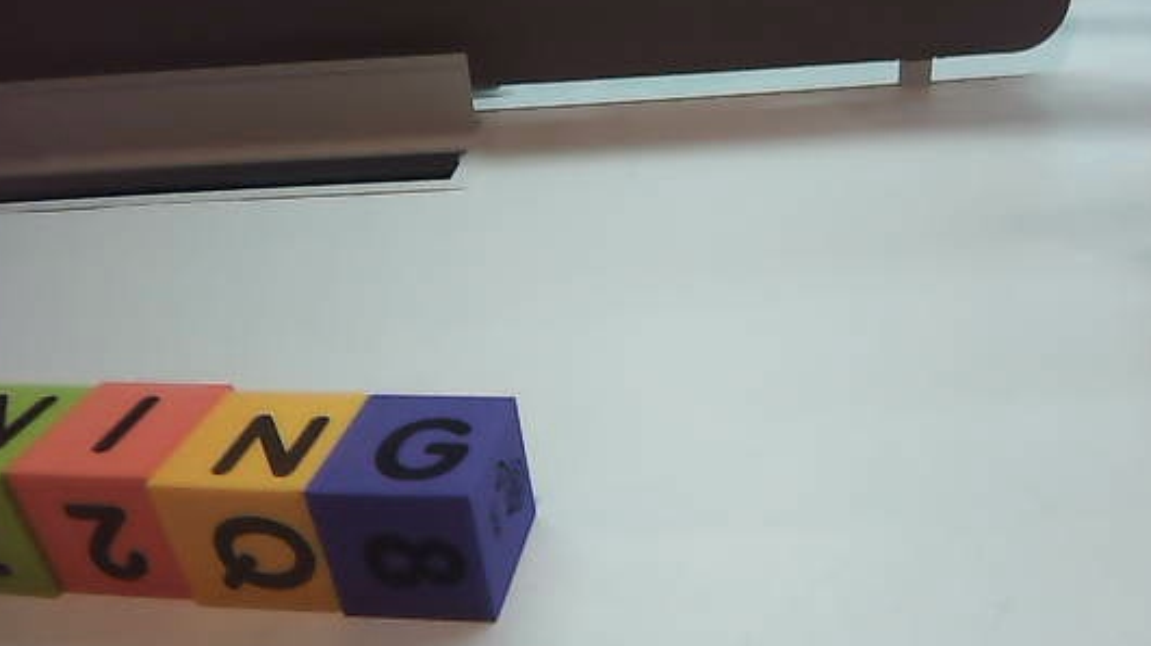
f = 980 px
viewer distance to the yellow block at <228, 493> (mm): 296
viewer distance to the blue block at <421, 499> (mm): 286
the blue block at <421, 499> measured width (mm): 76
